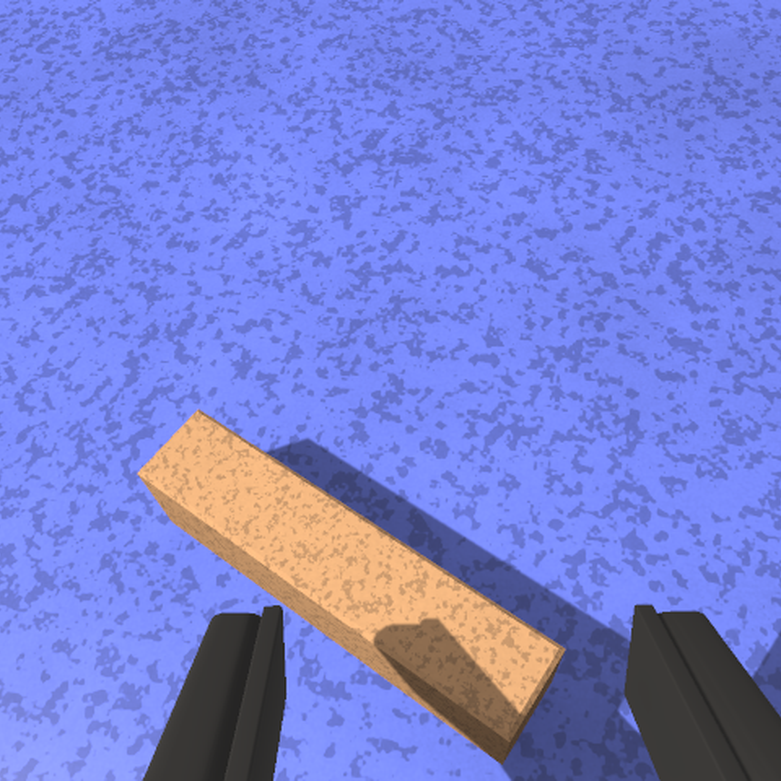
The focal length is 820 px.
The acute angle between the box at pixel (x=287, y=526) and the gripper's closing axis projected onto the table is 36°.
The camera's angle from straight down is 33°.
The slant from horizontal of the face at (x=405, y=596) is 0°.
